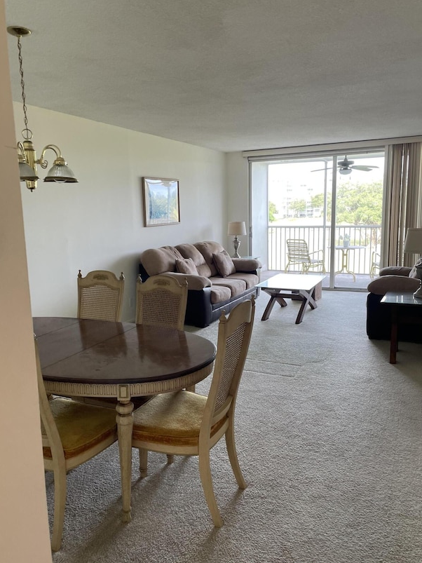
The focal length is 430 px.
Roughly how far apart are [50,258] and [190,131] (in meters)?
2.55

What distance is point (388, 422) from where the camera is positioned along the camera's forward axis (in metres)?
2.87

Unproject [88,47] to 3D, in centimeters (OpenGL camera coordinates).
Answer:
(-76, 146, -271)

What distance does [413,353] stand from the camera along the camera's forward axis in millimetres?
4213

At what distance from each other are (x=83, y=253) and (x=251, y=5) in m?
3.26

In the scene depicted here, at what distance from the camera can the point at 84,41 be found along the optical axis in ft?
8.60

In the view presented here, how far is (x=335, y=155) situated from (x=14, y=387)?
7.13 m

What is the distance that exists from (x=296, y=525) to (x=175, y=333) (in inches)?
46.8

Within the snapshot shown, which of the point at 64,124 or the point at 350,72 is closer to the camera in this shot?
the point at 350,72

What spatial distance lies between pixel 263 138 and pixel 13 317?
19.9 ft

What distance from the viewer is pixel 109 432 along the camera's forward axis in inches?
80.7

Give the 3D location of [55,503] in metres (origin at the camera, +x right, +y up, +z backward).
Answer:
(-0.67, -0.96, -1.86)

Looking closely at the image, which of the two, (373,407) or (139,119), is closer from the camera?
(373,407)

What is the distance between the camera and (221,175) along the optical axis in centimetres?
799

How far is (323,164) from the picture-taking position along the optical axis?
8.78 m

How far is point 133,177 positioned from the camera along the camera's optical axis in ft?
18.3

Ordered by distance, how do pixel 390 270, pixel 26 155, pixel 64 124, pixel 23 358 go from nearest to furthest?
pixel 23 358 → pixel 26 155 → pixel 64 124 → pixel 390 270

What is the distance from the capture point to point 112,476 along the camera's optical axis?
237 cm

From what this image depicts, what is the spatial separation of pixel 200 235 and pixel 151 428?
219 inches

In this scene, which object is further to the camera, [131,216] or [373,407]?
[131,216]

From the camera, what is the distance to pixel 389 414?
297 centimetres

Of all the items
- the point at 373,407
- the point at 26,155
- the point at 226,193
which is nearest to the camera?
the point at 26,155

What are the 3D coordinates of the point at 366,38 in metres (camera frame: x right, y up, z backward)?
(0.96, 1.50, -2.67)
